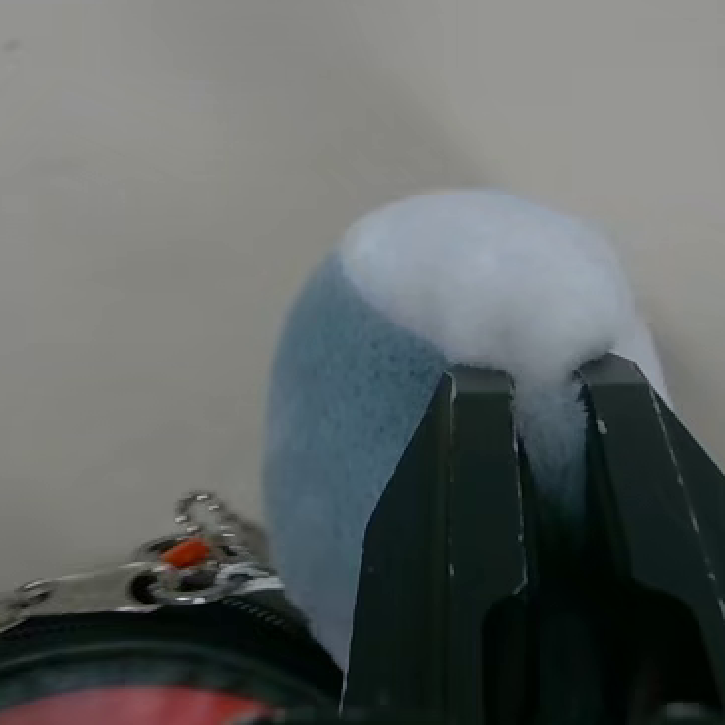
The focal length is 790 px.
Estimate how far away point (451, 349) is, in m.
0.091
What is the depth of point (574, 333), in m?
0.089
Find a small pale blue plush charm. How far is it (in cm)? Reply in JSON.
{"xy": [481, 279], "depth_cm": 9.4}
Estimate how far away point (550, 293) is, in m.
0.091
